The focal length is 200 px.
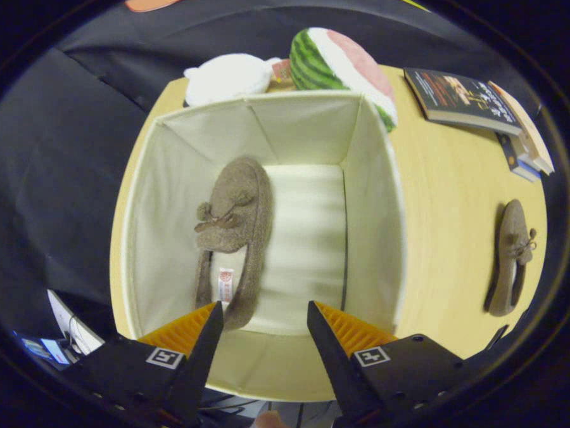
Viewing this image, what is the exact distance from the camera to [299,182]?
286mm

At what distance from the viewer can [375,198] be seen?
153 millimetres

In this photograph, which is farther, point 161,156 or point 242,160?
point 242,160

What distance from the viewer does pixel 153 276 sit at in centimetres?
15.6

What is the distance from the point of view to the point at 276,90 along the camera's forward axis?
1.117ft

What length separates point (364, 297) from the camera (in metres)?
0.16

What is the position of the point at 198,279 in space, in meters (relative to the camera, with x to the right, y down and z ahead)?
(-0.108, 0.094, 0.228)

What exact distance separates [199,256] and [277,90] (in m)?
0.37

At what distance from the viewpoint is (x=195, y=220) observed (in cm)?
23.4

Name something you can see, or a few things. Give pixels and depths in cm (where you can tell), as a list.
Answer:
- white plush toy (228,78): 25.0 cm
- cream fabric storage box (373,194): 15.5 cm
- watermelon-slice cushion (342,63)
- table (449,194)

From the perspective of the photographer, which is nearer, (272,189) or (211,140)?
(211,140)

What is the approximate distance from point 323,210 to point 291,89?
11.41 inches

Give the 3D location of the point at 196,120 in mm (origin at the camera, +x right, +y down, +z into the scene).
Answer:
(-83, -104, 163)

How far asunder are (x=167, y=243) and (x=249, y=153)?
16.1 centimetres

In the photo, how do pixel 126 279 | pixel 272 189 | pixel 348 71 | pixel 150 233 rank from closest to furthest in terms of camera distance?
pixel 126 279
pixel 150 233
pixel 348 71
pixel 272 189

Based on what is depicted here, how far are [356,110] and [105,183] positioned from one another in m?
0.84

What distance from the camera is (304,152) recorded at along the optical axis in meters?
0.25

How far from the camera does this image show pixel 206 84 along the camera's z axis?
253 millimetres
